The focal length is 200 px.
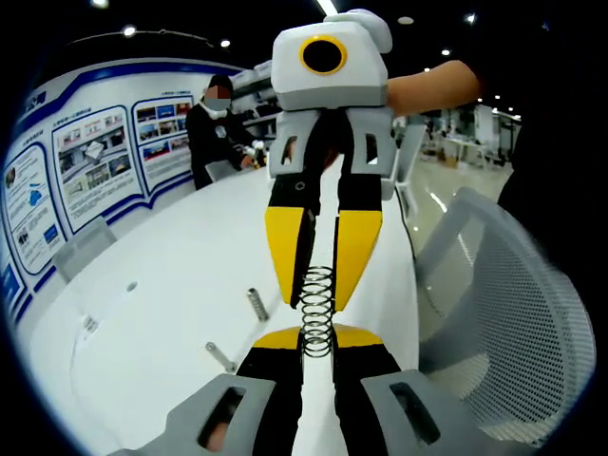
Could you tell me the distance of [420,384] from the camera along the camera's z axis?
45 mm

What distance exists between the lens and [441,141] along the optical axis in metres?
3.778

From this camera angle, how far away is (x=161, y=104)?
1.527 meters

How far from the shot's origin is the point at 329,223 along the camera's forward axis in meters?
0.506

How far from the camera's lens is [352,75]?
0.093 meters

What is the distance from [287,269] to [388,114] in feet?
0.385

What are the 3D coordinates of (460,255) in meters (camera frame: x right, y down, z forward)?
(0.225, 0.033, 0.239)

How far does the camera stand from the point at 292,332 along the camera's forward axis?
9.4cm

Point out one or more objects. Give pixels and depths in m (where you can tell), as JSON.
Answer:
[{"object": "spring", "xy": [318, 314]}, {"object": "upright pin", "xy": [257, 304], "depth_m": 0.249}]

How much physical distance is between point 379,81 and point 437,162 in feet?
16.771

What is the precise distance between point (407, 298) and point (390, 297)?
0.084 feet

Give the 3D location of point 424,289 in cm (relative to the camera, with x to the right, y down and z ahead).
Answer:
(19.5, 9.6, 29.5)

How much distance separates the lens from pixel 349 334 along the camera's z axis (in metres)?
0.089

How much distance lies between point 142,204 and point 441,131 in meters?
5.981

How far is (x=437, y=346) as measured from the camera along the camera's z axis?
0.210m

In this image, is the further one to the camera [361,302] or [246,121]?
[246,121]

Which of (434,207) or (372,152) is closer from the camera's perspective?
(372,152)

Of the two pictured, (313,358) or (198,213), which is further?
(198,213)
